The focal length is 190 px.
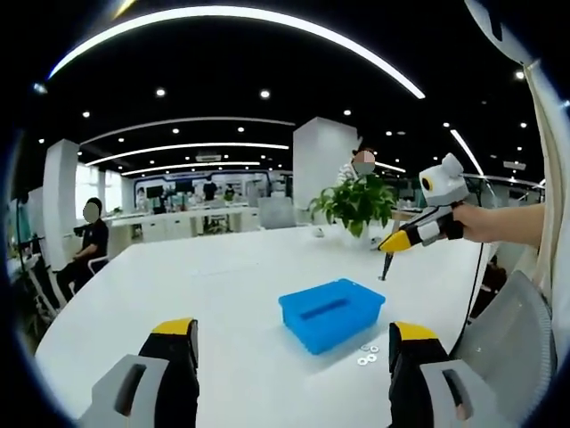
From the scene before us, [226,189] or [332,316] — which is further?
[226,189]

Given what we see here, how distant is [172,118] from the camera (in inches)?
103.85

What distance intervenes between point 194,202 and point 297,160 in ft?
10.31

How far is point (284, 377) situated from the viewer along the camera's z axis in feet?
0.67

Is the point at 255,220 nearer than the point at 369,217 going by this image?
No

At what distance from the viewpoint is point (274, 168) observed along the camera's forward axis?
17.380 feet

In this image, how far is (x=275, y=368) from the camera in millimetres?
219

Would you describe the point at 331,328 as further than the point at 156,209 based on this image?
No

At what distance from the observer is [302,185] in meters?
3.64

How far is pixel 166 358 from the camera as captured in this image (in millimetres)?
52

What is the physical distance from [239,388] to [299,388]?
0.08m

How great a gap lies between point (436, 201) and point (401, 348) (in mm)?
271

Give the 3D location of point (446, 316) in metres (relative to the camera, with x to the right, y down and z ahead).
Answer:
(0.330, 0.183, 0.281)

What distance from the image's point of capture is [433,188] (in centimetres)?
23.5

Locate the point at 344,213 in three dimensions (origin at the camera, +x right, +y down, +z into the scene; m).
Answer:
(0.206, -0.079, 0.775)

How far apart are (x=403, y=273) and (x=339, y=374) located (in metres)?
0.44

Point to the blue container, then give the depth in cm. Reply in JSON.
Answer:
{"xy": [331, 310], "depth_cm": 36.2}

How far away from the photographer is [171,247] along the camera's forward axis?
811 mm
